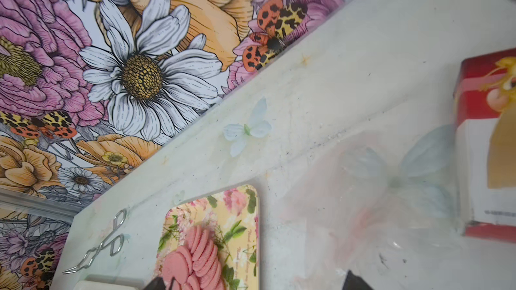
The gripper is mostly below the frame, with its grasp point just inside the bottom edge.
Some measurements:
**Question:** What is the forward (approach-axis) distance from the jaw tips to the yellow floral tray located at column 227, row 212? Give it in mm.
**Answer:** Approximately 207mm.

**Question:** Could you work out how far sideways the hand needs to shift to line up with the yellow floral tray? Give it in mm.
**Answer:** Left by 49mm.

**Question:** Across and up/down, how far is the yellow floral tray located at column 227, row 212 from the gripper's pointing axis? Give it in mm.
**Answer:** Left by 49mm / down by 130mm.

